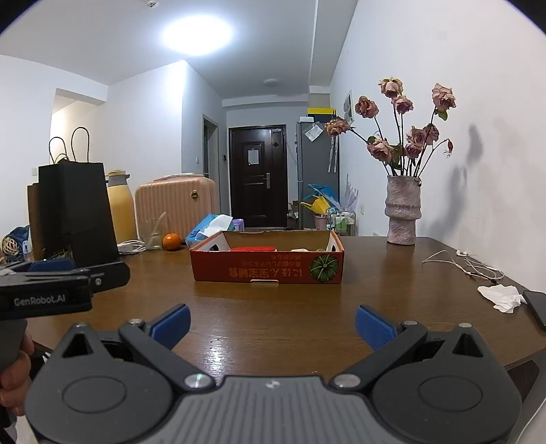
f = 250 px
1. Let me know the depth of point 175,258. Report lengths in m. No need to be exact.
0.73
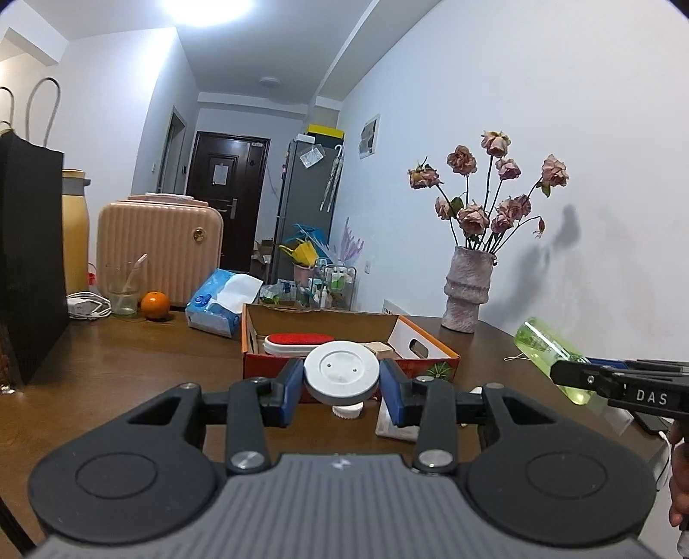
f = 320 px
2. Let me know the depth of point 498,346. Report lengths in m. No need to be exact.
0.80
